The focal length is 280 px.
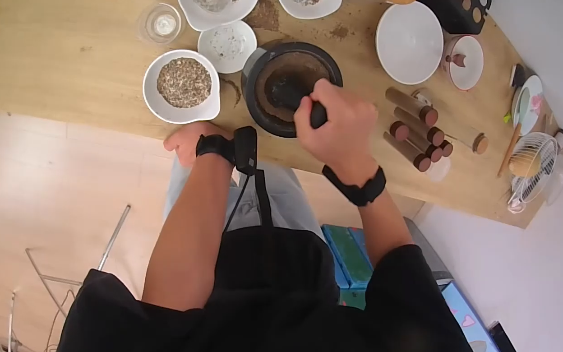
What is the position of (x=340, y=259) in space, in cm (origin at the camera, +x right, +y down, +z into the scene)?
(34.9, 48.3, 154.4)

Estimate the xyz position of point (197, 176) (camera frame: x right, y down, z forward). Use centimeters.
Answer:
(-11.0, 0.0, 35.1)

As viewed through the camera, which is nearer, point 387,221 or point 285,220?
point 387,221

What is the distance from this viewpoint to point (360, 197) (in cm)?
34.8

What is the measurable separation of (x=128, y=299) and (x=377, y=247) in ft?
1.094

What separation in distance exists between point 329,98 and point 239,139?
6.49 inches

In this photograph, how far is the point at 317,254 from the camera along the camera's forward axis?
20.06 inches

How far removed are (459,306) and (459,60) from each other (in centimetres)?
156.0

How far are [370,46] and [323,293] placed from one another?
0.444 meters

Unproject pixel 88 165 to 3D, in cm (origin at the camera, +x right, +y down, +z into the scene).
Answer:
(-97.9, -6.3, 117.0)

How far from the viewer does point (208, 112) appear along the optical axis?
1.302 feet

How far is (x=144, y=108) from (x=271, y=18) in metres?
0.250

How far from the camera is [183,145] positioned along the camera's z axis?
44.3cm

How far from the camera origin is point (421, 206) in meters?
1.964

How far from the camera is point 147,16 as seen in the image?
0.336 m

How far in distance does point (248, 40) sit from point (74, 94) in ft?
1.007

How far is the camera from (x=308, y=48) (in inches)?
13.14

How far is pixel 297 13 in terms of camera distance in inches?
14.93

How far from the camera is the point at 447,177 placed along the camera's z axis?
70.5cm
